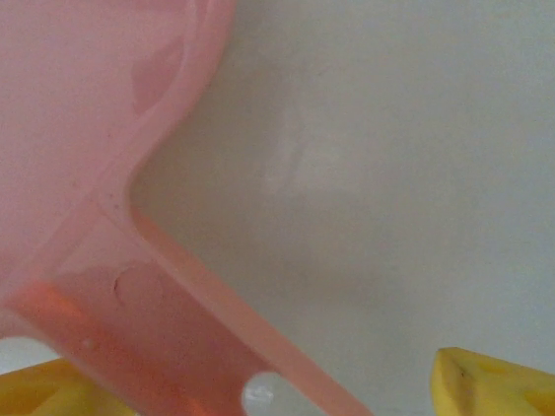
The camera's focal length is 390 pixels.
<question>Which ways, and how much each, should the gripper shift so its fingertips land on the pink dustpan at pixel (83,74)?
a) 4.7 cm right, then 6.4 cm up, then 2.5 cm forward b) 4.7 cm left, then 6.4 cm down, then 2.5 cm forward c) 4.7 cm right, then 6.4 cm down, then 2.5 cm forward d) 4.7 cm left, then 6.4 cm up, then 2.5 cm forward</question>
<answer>d) 4.7 cm left, then 6.4 cm up, then 2.5 cm forward</answer>
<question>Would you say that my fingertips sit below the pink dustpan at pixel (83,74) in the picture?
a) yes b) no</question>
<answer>a) yes</answer>
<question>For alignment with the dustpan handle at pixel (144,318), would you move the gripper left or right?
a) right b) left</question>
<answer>b) left</answer>
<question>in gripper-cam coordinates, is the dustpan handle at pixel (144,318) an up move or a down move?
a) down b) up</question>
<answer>b) up</answer>
